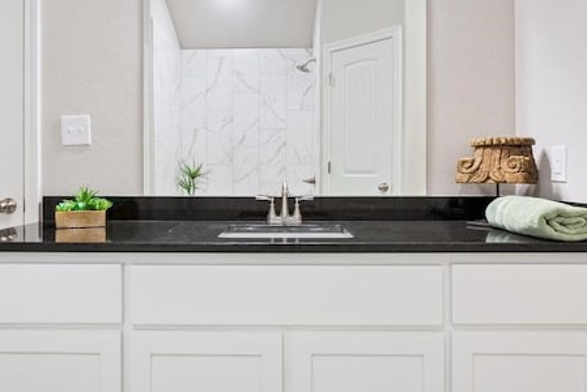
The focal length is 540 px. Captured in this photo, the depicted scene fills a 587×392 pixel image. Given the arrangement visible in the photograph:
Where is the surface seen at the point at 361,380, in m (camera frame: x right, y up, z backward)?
(0.18, -0.49, -1.45)

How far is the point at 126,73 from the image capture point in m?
2.00

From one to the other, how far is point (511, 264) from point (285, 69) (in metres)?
1.04

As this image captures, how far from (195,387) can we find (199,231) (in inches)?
19.1

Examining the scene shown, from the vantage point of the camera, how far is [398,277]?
1437 mm

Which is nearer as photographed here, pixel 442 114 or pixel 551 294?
pixel 551 294

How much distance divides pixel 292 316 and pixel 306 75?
940 mm

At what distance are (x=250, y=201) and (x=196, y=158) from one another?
256 mm

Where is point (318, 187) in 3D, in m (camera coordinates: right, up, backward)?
(0.09, 0.03, -2.02)

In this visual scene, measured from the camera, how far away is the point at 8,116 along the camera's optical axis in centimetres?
198

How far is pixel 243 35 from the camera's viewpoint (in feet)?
6.48

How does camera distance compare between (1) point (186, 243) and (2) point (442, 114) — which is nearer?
(1) point (186, 243)

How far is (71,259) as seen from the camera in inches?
56.6

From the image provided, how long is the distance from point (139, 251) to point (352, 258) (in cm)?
56

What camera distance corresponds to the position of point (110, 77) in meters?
1.99

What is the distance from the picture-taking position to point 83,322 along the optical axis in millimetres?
1440

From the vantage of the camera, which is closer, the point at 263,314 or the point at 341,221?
the point at 263,314

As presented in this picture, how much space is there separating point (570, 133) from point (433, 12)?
682 mm

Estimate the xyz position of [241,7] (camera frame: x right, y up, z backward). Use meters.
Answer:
(-0.20, 0.71, -1.98)

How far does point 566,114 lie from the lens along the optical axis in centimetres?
167

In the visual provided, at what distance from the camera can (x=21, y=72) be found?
1.97 meters
